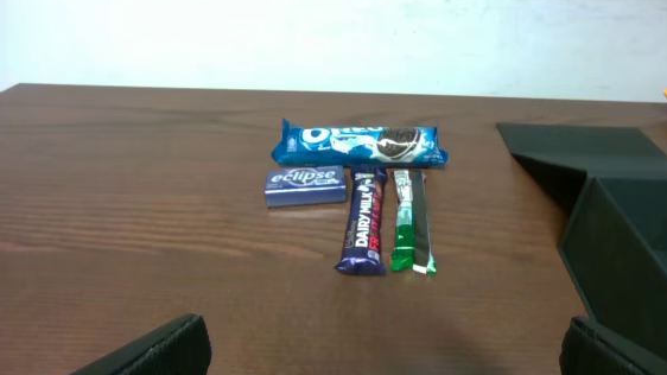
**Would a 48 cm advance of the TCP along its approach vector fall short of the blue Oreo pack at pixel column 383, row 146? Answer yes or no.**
no

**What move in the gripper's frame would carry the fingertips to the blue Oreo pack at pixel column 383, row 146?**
right by 0.1 cm; down by 5.7 cm; forward by 32.2 cm

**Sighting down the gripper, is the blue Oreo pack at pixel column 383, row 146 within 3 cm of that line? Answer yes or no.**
no

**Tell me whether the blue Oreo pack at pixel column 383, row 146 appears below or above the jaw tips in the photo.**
above

